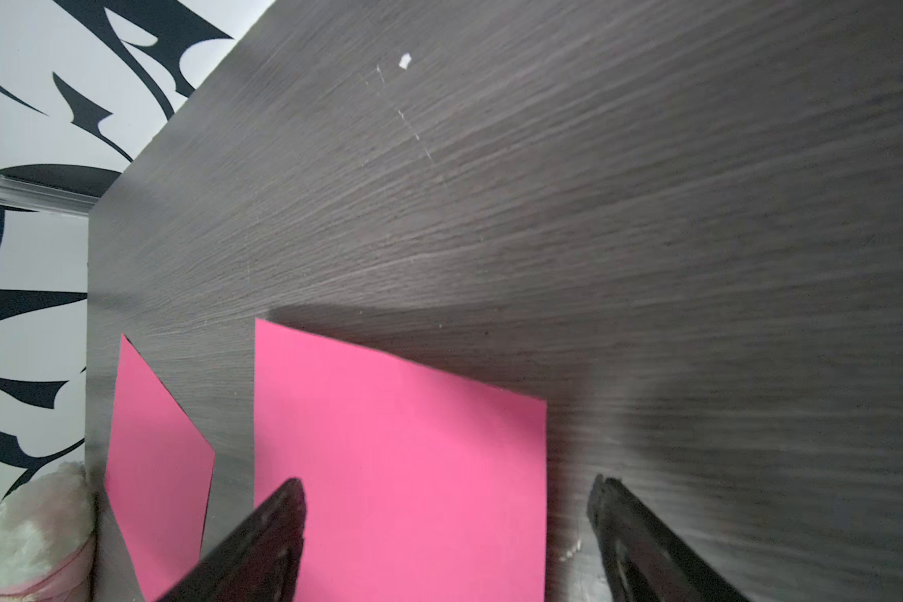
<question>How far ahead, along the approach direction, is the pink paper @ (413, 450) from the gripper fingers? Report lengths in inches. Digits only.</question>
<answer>2.0</answer>
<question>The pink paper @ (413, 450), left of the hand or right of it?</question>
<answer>left</answer>
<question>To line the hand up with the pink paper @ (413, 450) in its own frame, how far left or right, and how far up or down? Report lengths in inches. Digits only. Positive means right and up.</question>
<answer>-0.9, -1.6</answer>
